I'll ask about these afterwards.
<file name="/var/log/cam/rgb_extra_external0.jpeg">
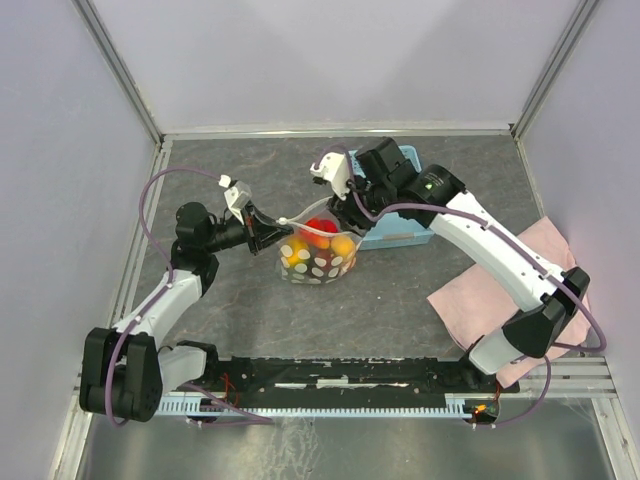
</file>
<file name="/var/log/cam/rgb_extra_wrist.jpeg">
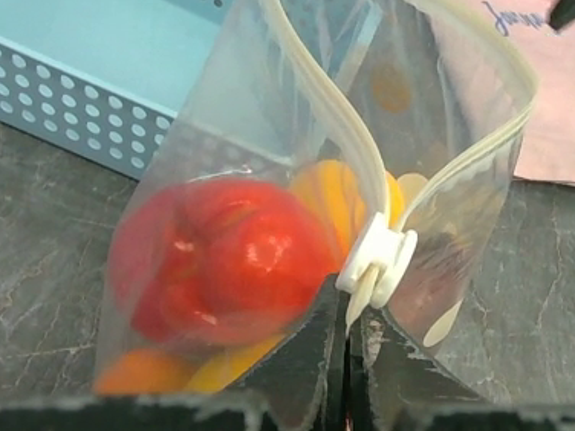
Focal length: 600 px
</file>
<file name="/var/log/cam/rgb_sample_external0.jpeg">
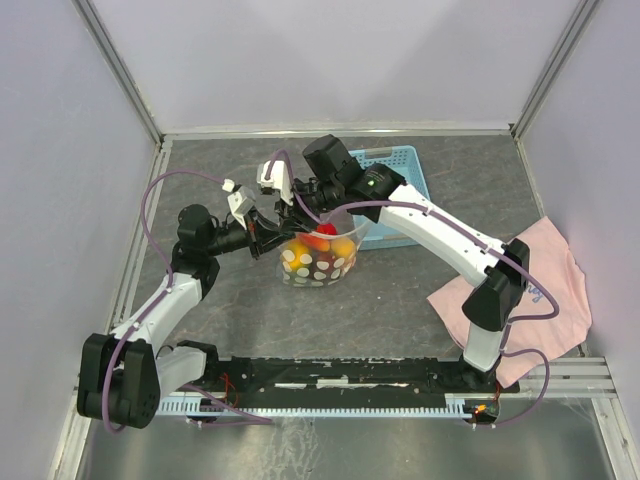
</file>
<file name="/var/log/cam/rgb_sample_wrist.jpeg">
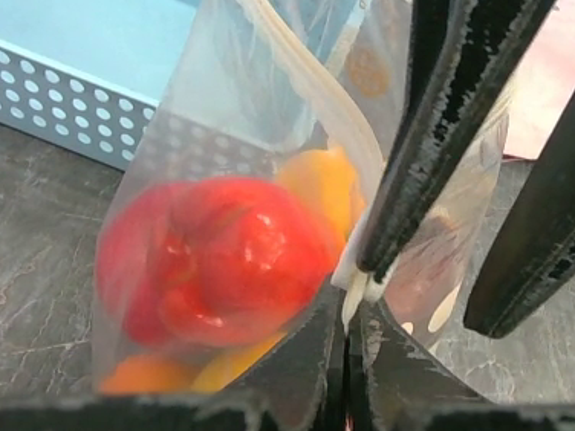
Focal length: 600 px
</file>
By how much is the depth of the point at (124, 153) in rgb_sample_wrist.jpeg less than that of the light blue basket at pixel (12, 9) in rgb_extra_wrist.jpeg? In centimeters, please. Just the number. 10.5
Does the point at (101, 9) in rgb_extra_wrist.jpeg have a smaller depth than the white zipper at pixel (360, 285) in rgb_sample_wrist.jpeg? no
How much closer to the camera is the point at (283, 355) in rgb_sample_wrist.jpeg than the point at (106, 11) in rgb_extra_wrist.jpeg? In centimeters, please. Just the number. 41.1
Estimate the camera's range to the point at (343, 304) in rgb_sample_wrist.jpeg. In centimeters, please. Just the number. 12.2
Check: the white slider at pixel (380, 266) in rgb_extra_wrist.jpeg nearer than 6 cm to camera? no
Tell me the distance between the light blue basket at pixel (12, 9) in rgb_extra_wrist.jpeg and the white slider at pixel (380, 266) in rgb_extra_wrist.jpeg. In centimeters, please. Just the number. 45.9
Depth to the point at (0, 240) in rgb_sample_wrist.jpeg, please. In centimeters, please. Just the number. 36.7
